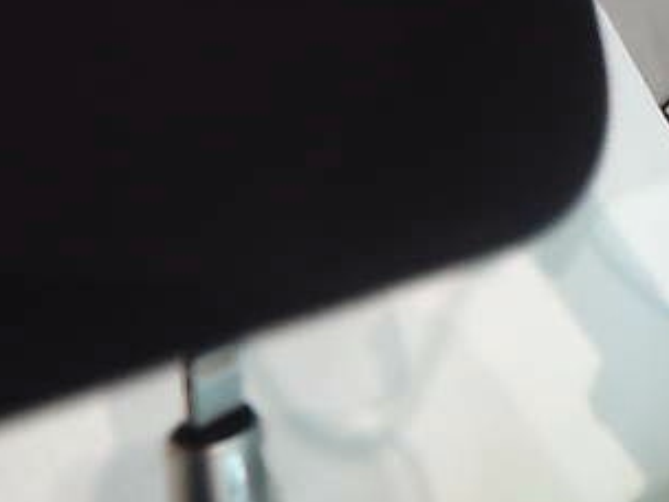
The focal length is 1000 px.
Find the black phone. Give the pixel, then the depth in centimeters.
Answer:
(40, 104), 6.6 centimeters

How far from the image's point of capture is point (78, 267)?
0.213 ft

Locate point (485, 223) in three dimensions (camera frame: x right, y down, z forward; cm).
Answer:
(1.2, -0.2, 7.9)

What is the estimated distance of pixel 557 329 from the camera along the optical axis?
0.35 meters

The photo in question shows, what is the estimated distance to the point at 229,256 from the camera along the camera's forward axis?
0.07 metres

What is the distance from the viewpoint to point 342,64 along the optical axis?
76mm

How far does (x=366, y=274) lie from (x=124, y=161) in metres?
0.02

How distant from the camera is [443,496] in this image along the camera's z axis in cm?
30.1

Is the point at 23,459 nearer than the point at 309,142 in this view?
No

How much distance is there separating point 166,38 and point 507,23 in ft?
0.09

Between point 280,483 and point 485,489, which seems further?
point 485,489

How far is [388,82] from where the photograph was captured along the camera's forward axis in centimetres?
7.7

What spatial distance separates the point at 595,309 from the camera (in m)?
0.37

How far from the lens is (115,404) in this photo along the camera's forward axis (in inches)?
9.87

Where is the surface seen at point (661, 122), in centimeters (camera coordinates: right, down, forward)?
(13.7, -5.3, 42.8)

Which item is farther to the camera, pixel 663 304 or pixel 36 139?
pixel 663 304
